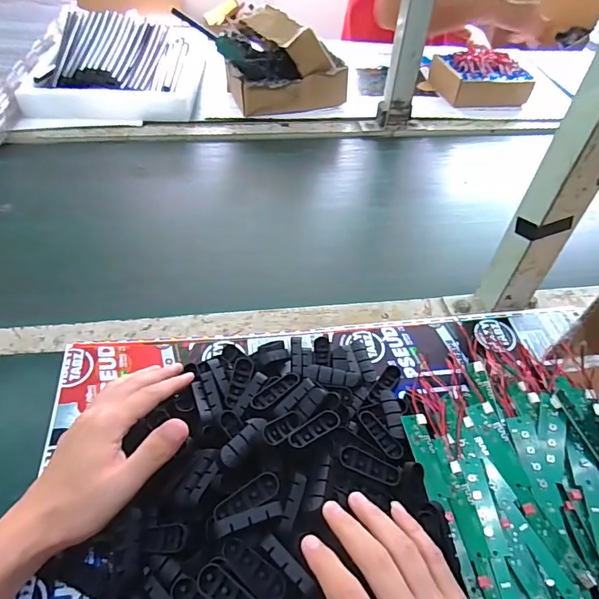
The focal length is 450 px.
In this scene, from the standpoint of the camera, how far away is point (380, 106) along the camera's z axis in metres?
0.827

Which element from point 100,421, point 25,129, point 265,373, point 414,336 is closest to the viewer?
point 100,421

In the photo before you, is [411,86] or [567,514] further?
[411,86]

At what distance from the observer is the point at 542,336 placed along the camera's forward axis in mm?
497

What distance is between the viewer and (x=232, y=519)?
1.003ft

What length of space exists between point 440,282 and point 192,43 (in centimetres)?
76.7

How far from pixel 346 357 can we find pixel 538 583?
0.731 feet

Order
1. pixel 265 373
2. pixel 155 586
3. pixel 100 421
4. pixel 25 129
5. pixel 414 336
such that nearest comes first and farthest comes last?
pixel 155 586 → pixel 100 421 → pixel 265 373 → pixel 414 336 → pixel 25 129

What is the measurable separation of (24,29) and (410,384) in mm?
1237

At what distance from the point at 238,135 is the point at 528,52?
2.576ft

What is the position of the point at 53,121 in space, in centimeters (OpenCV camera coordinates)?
(-42.3, -30.7, 77.2)

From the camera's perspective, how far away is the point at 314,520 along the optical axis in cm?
32.2

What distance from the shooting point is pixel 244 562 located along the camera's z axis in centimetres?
30.5

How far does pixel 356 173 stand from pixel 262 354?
1.799ft

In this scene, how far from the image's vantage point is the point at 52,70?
0.801m

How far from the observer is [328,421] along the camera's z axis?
1.227 feet

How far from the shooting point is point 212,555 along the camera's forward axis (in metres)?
0.302

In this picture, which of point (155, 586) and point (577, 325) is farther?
point (577, 325)

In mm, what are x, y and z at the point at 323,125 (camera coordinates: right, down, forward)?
(44, -322, 832)

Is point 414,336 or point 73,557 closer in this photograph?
point 73,557

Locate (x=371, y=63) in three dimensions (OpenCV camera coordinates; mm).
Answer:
(189, -619, 1177)

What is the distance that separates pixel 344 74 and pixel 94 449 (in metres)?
0.754

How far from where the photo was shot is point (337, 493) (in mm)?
340
